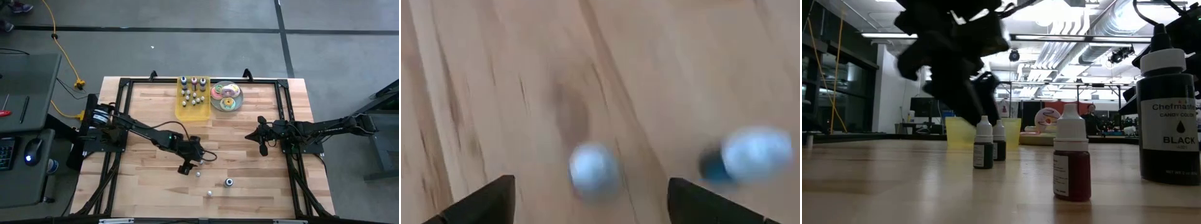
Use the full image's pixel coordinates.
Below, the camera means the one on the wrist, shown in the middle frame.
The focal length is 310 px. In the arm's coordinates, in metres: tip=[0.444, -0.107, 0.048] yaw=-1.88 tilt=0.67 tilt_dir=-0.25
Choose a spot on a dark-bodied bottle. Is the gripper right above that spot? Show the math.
Dark-bodied bottle: pixel (746, 156)
Spot straight below the gripper: (598, 193)
Error right in the image ≈ 0.052 m
Error up in the image ≈ 0.012 m
Image right, in the arm's axes = (cos(yaw), sin(yaw)) = (cos(-1.88), sin(-1.88)) = (-0.304, -0.953)
Image up, in the arm's axes = (-sin(yaw), cos(yaw)) = (0.953, -0.304)
Move = error right × image right + error up × image up = 0.052 × (-0.304, -0.953) + 0.012 × (0.953, -0.304) = (-0.004, -0.053) m
Target = tip + move = (0.444, -0.107) + (-0.004, -0.053) = (0.440, -0.160) m
Length of the move = √((-0.004)² + (-0.053)²) = 0.053 m
Lined up (within 0.02 m)? 0.053 ≥ 0.02, so no
